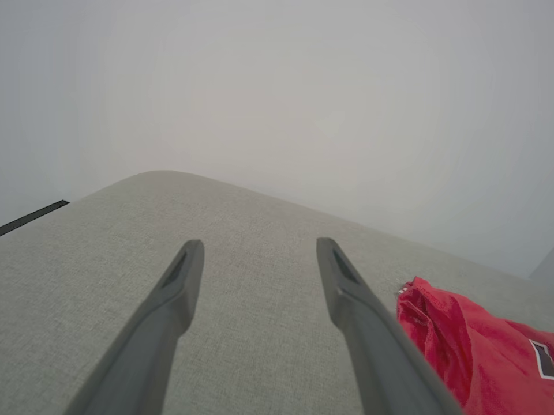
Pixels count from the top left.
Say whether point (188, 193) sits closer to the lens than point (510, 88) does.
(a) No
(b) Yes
b
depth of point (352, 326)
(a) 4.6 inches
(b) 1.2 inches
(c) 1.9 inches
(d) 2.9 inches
d
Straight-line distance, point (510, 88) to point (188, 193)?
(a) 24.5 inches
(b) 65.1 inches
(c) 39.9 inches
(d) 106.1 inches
a
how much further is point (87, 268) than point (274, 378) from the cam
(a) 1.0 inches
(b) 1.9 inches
b
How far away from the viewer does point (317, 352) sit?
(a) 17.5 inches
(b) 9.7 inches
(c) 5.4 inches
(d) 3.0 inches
b
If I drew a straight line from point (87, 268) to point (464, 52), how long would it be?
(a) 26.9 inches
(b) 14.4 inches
a
